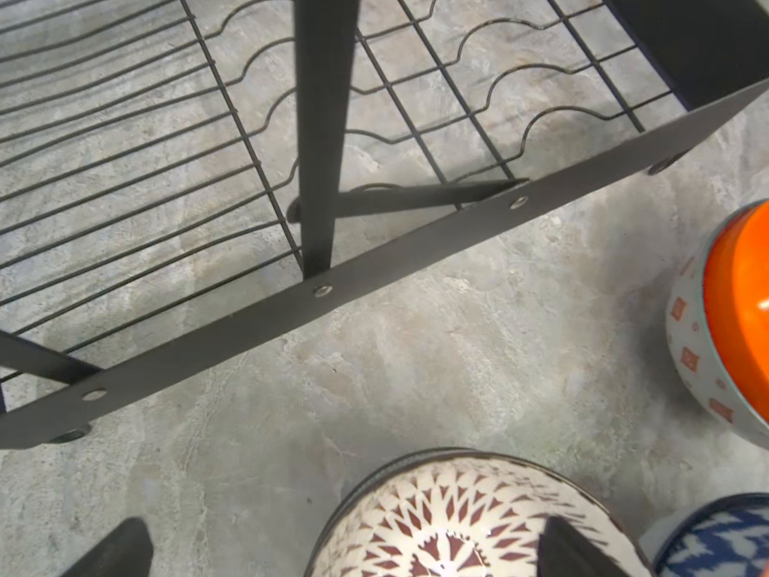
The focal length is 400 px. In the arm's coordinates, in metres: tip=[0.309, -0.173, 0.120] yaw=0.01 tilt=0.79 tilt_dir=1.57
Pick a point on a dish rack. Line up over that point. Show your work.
Dish rack: at (164, 145)
Going straight down, the gripper lands at: (338, 506)
Error right in the picture ≈ -0.104 m
Error up in the picture ≈ 0.183 m
Picture right, in the arm's axes = (cos(yaw), sin(yaw)) = (cos(0.01), sin(0.01)) = (1.000, 0.010)
Picture up, in the arm's axes = (-sin(yaw), cos(yaw)) = (-0.010, 1.000)
Move = error right * picture right + error up * picture up = -0.104 * (1.000, 0.010) + 0.183 * (-0.010, 1.000) = (-0.106, 0.182) m
New position = tip + move = (0.309, -0.173) + (-0.106, 0.182) = (0.203, 0.009) m
Length of the move = sqrt((-0.106)^2 + 0.182^2) = 0.211 m
Already lined up (within 0.02 m)? 0.211 >= 0.02, so no
